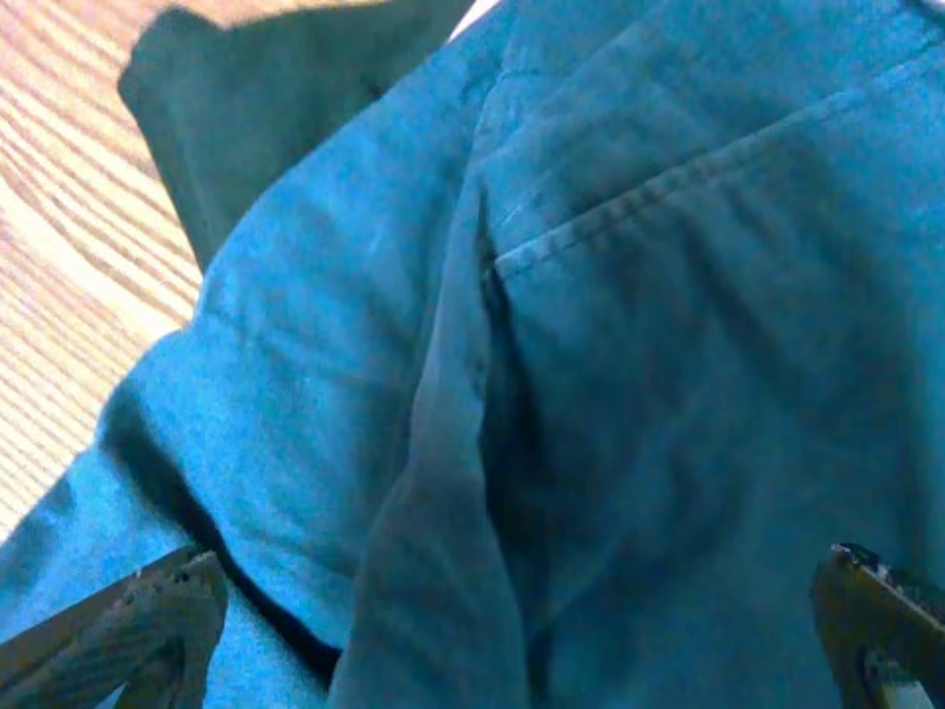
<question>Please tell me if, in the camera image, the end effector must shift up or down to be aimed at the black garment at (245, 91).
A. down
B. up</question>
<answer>B</answer>
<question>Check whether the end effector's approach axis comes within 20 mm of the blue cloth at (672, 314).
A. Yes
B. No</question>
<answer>B</answer>
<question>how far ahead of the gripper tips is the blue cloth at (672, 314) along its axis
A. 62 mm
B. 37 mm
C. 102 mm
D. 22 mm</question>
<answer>C</answer>
